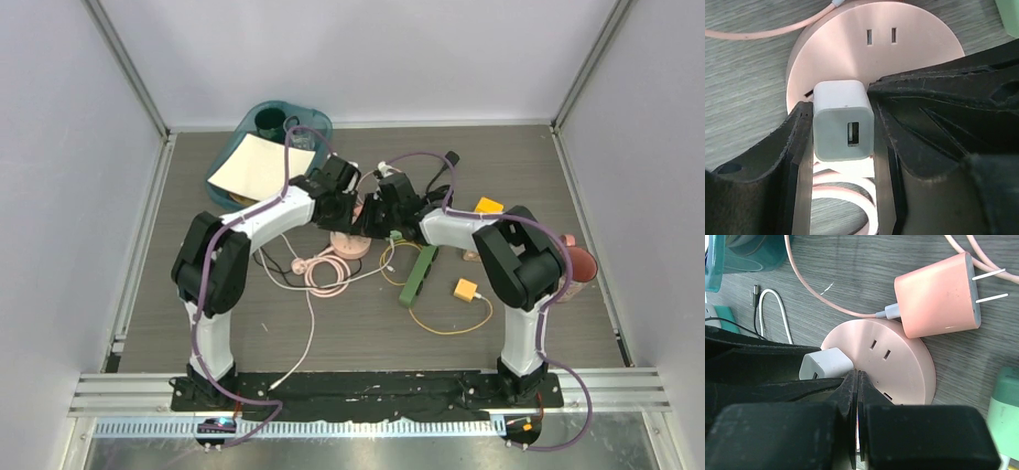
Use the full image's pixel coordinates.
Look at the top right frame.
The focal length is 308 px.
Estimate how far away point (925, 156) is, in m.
0.08
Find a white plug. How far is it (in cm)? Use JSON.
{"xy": [844, 121], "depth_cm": 12.8}
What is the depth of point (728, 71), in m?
0.18
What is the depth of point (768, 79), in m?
0.19
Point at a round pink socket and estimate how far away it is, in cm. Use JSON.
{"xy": [873, 51], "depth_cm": 15.2}
